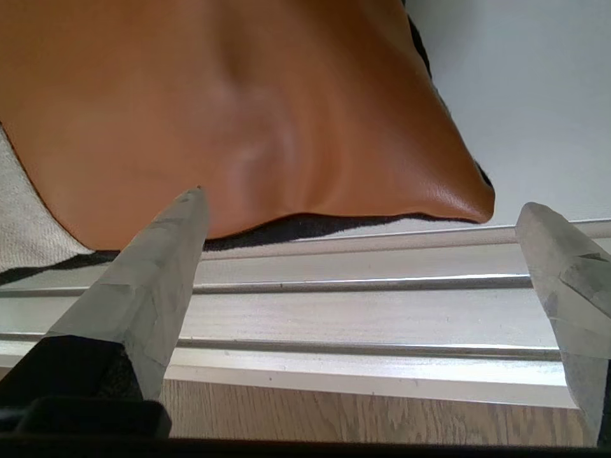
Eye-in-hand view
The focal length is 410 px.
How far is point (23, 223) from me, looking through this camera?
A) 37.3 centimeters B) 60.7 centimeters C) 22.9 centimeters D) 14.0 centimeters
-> C
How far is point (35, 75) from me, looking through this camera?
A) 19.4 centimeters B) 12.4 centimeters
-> A
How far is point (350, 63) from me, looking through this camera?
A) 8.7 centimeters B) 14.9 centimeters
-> B
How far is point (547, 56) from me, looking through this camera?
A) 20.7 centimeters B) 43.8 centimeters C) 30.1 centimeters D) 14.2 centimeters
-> A
